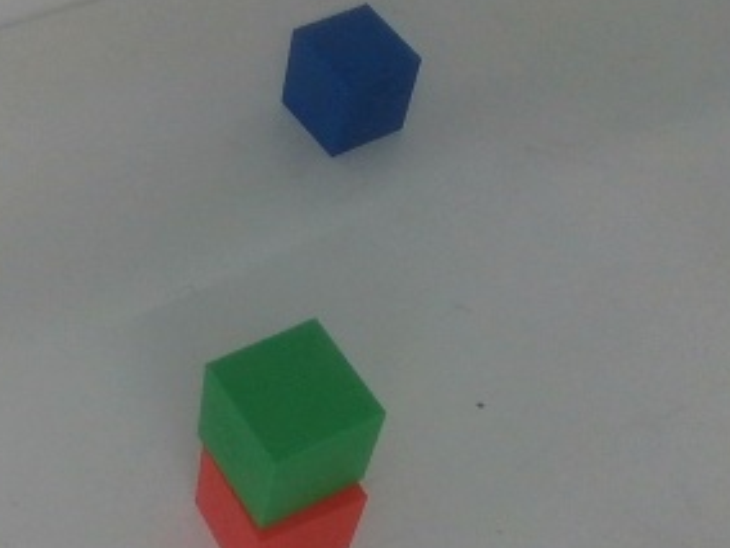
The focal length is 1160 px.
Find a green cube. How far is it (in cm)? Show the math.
Position in the image: (294, 415)
Edges: (252, 345), (327, 494)
Span in the image = sqrt((327 - 252)**2 + (494 - 345)**2) = 167 px
Real span ~ 6.7 cm
Distance from the camera = focal length * real span / span in the image = 1160 * 6.7 / 167 = 46.5 cm
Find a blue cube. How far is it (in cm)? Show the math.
Position in the image: (350, 75)
Edges: (285, 104), (413, 52)
Span in the image = sqrt((413 - 285)**2 + (104 - 52)**2) = 138 px
Real span ~ 8.0 cm
Distance from the camera = focal length * real span / span in the image = 1160 * 8.0 / 138 = 67.2 cm
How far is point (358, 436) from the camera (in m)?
0.444
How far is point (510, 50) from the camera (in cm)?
72.7
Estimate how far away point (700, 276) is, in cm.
63.3
